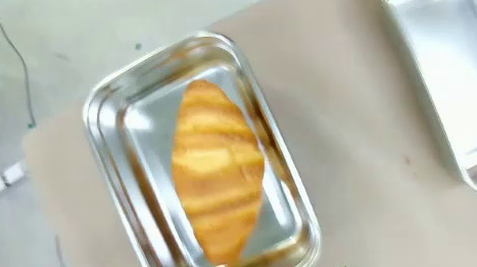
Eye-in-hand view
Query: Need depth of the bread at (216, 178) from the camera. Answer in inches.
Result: About 10.2 in
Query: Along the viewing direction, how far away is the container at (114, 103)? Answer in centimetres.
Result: About 28.4 cm
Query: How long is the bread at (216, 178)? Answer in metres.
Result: About 0.124 m
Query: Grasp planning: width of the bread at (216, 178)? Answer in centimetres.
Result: About 6.7 cm
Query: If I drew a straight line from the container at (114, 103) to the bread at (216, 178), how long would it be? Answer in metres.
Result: About 0.103 m
